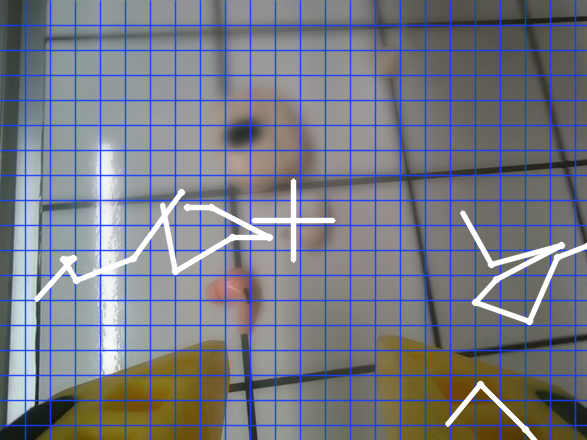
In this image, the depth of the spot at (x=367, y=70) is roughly 0.22 meters.
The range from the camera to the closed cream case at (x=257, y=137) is 0.18 meters.
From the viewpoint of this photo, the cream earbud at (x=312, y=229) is 0.19 meters away.
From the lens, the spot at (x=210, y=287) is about 0.18 meters away.
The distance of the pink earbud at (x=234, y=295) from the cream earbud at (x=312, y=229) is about 0.05 meters.
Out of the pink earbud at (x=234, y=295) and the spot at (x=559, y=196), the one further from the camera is the spot at (x=559, y=196).
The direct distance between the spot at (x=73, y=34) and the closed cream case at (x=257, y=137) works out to 0.13 meters.
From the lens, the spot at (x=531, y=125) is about 0.22 meters away.
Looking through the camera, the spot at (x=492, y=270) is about 0.20 meters away.
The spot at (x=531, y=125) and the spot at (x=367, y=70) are 0.11 meters apart.
